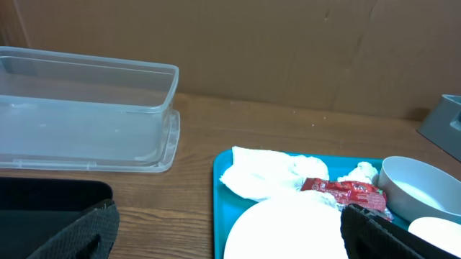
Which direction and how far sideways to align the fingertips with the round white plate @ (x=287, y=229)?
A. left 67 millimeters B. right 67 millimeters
B.
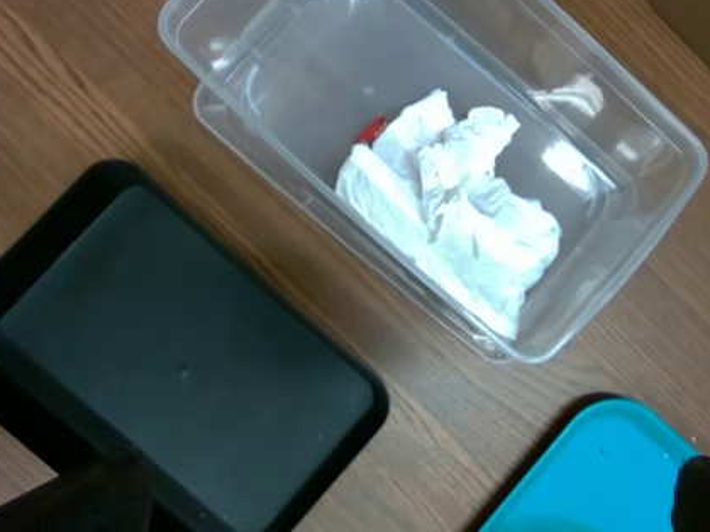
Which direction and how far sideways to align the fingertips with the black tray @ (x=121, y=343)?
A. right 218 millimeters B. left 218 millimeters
B.
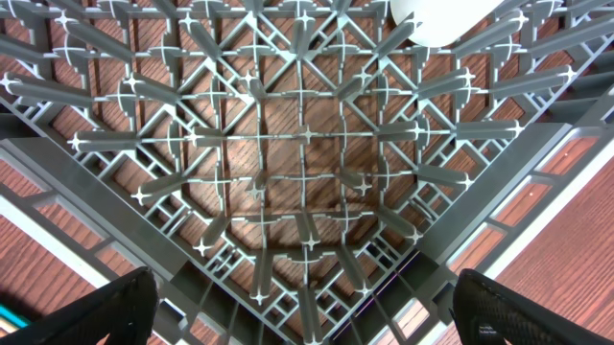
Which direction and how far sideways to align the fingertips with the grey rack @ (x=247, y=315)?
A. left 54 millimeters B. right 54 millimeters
A.
